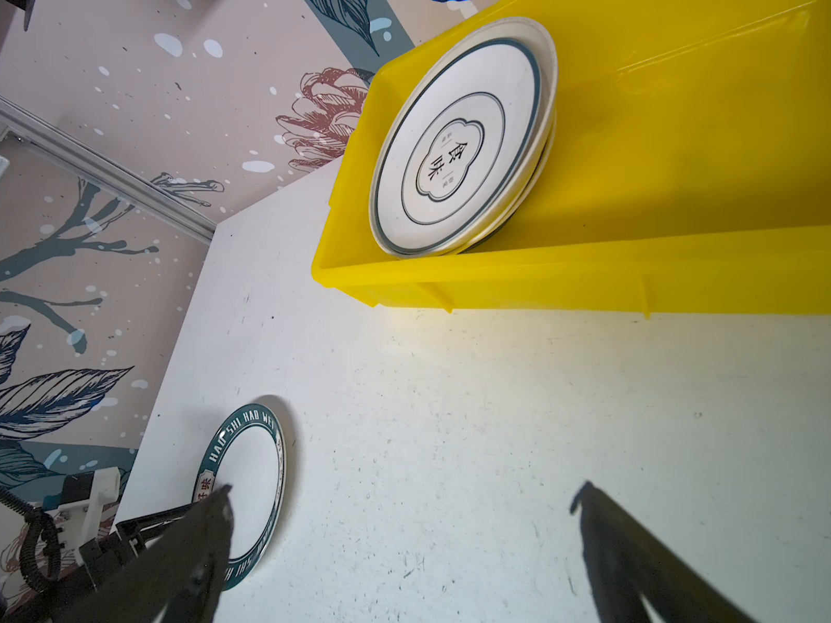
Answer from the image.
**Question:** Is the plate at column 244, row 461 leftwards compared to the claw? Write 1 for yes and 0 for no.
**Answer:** 1

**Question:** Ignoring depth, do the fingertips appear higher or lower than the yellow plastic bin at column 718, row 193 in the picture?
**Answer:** lower

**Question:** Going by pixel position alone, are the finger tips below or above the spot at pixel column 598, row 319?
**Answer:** below

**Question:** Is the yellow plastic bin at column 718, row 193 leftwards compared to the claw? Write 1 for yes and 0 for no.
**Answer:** 0

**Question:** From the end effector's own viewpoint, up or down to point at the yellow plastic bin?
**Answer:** up

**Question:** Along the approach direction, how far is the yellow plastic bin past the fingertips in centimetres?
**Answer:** 18.0

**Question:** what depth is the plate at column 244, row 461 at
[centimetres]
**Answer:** 43.9

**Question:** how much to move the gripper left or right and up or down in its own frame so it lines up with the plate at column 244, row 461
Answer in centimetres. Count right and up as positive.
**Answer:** -20.1, -27.4

